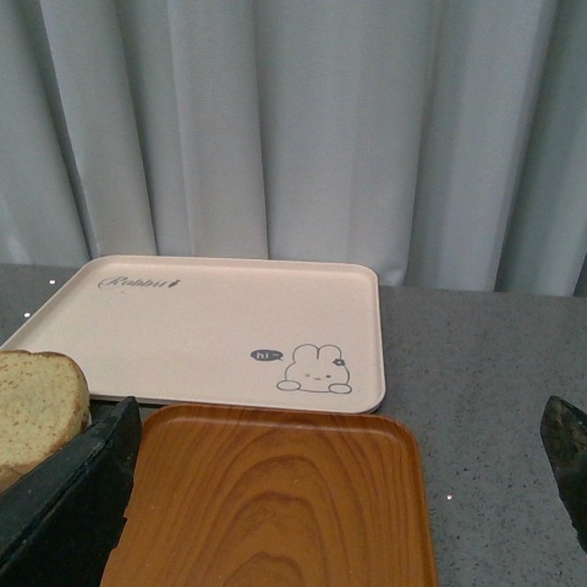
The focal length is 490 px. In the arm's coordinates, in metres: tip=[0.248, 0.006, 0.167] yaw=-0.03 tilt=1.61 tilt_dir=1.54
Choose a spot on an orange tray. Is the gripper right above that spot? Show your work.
Orange tray: at (248, 495)
Going straight down, the gripper lands: below the image
Error right in the image: about -0.046 m
Error up in the image: about 0.167 m
Image right, in the arm's axes = (cos(yaw), sin(yaw)) = (cos(-0.03), sin(-0.03)) = (1.000, -0.030)
Image up, in the arm's axes = (-sin(yaw), cos(yaw)) = (0.030, 1.000)
Move = error right * image right + error up * image up = -0.046 * (1.000, -0.030) + 0.167 * (0.030, 1.000) = (-0.041, 0.168) m
Goal = tip + move = (0.248, 0.006) + (-0.041, 0.168) = (0.207, 0.174) m
Distance to move = sqrt((-0.041)^2 + 0.168^2) = 0.173 m
Lined up (within 0.02 m)? 0.173 >= 0.02, so no
